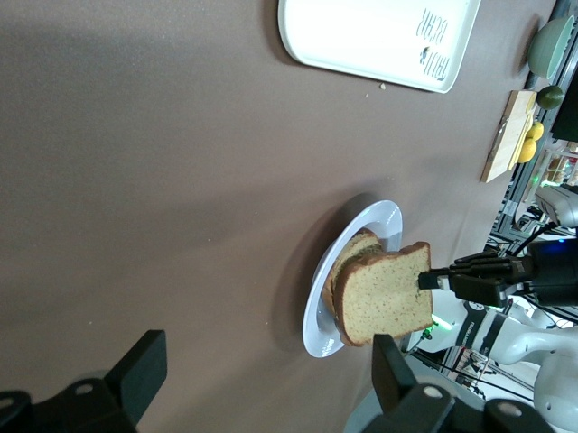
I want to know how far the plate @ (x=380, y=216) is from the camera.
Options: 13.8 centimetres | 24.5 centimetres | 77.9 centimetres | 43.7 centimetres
43.7 centimetres
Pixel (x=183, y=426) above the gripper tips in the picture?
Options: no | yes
no
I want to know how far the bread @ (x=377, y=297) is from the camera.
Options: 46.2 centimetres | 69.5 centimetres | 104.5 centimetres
46.2 centimetres
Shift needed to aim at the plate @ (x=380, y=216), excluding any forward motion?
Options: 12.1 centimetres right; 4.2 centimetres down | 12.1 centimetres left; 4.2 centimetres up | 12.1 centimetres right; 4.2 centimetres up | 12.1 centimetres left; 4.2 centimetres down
12.1 centimetres right; 4.2 centimetres up
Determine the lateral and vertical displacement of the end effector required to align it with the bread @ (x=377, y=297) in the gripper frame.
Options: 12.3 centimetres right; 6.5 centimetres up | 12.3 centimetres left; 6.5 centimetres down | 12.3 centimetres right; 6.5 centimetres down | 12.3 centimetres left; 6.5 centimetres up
12.3 centimetres right; 6.5 centimetres down
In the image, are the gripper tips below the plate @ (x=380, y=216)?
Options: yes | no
yes
